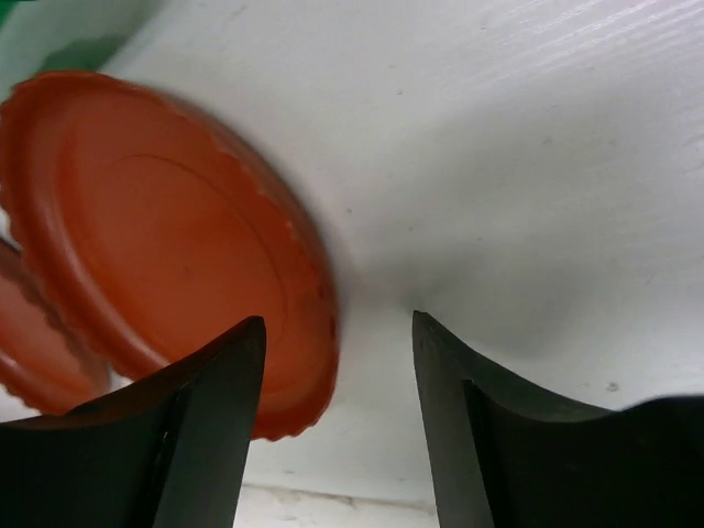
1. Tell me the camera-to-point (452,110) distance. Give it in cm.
11.2
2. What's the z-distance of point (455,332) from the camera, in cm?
15.1
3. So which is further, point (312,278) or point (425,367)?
point (312,278)
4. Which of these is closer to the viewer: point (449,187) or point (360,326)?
point (449,187)
